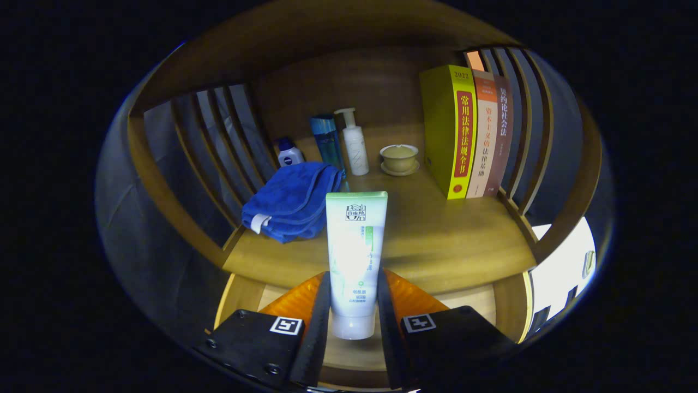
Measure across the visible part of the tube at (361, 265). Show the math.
True size ≈ 3.3 cm
Opposite edges: (329, 266), (380, 265)
Size in the image = √((380 − 329)² + (266 − 265)²) = 51 px
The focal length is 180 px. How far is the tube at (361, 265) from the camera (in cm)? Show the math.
Depth = focal length × true size ÷ size in the image = 180 × 3.3 ÷ 51 = 11.6 cm
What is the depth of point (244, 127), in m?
0.316
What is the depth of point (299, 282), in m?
0.217
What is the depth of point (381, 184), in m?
0.375
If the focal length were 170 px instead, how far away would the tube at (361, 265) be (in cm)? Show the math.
Depth = focal length × true size ÷ size in the image = 170 × 3.3 ÷ 51 = 11.0 cm
